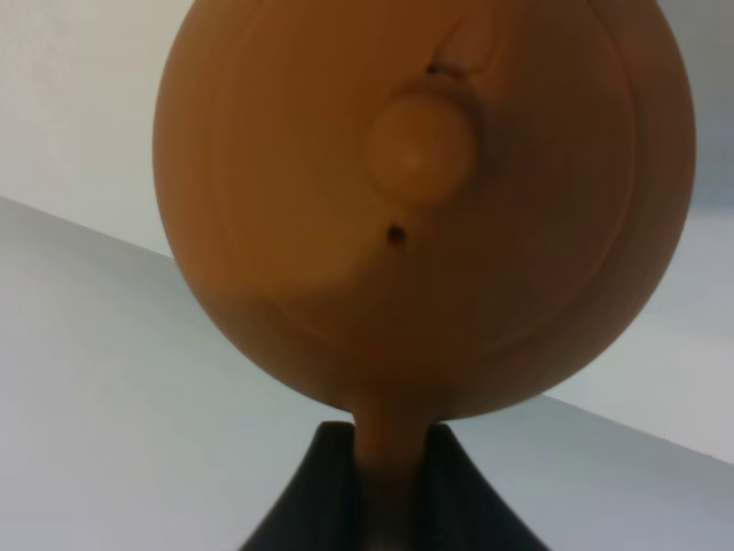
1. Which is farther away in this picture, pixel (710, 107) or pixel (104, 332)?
pixel (104, 332)
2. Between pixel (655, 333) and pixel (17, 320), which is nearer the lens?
pixel (655, 333)
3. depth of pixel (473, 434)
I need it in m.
roughly 0.413 m
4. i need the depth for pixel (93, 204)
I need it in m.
roughly 0.429 m
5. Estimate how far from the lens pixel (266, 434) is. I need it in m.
roughly 0.416 m
